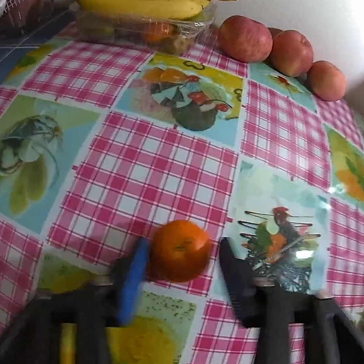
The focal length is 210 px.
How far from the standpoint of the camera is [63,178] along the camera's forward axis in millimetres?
144

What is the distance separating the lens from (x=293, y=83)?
27.0 cm

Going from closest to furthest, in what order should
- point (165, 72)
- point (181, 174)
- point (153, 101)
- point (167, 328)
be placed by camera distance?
point (167, 328), point (181, 174), point (153, 101), point (165, 72)

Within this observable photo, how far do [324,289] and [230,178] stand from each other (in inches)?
5.90

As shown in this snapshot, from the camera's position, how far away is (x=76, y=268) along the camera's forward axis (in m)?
0.122

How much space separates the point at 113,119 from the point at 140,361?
0.196 meters

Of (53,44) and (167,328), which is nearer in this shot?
(167,328)

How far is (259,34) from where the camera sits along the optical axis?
214mm

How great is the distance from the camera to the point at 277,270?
0.494 ft

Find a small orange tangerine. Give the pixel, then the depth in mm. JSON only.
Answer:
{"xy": [181, 250], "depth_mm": 106}

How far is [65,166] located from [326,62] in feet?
1.278

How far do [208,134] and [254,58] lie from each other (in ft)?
0.533

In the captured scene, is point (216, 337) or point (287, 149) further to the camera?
point (287, 149)

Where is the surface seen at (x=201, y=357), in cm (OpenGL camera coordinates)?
(1.4, -12.8, -11.3)

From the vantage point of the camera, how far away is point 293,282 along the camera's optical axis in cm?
14.9

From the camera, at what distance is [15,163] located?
138 mm

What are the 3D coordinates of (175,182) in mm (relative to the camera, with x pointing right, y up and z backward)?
(-5, 0, -162)

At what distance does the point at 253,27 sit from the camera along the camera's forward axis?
21.0 cm
